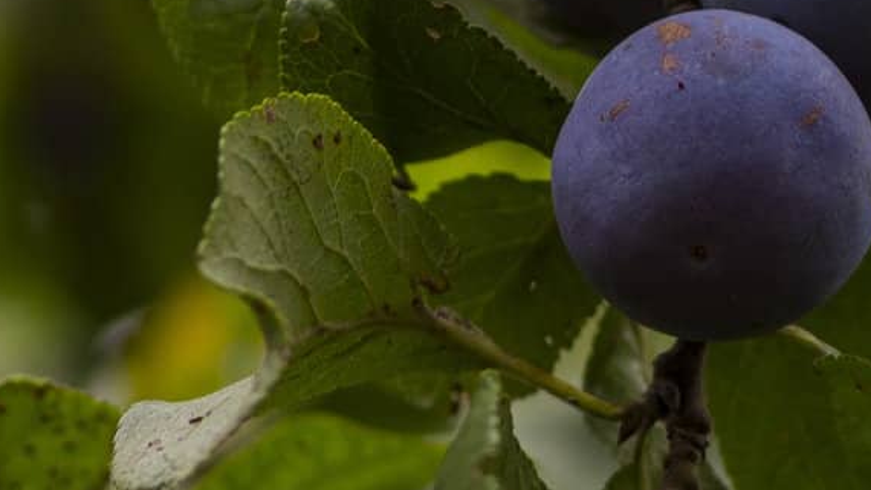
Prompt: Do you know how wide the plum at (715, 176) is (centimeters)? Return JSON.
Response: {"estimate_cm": 3.3}

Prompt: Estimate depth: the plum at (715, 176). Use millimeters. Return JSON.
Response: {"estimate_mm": 338}

